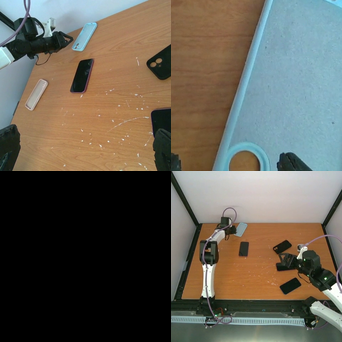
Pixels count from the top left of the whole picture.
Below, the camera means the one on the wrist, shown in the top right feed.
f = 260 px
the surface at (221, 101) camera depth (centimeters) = 14.0
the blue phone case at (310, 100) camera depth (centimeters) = 15.2
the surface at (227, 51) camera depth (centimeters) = 15.0
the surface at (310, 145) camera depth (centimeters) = 14.5
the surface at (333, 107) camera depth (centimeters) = 15.5
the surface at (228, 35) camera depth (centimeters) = 15.3
